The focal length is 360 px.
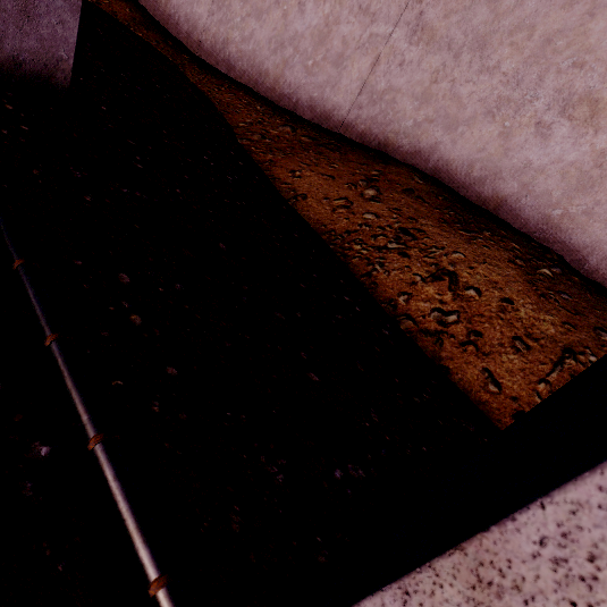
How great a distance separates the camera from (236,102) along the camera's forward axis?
5488mm

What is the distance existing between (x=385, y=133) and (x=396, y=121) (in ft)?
0.61

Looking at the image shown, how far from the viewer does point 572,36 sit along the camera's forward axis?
143 inches

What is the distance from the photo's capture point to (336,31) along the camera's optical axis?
16.9ft

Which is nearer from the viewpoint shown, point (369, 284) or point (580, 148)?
point (369, 284)

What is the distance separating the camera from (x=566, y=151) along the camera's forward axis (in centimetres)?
373

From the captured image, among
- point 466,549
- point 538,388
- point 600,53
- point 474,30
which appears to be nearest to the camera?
point 466,549

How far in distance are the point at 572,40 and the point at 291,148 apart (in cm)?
291

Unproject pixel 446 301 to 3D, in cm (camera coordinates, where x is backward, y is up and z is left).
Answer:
(-271, 2, -103)

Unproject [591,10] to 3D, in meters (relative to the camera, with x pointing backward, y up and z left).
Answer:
(-3.52, 2.72, -2.66)

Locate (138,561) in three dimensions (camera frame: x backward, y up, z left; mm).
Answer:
(-754, -547, 352)

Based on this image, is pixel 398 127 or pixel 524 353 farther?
pixel 398 127

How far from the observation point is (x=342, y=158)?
4.36 m

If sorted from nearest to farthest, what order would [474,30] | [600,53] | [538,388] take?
[538,388] < [600,53] < [474,30]

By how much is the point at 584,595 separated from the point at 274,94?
6.75 meters

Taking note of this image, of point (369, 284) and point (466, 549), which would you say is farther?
point (369, 284)

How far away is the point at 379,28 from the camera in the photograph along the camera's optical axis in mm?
4768

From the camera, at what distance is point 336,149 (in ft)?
15.0

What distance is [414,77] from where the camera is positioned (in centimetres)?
456

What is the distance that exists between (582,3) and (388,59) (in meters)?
1.96

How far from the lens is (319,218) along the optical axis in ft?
10.9

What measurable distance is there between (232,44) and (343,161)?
13.4 ft

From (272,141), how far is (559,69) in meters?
3.02
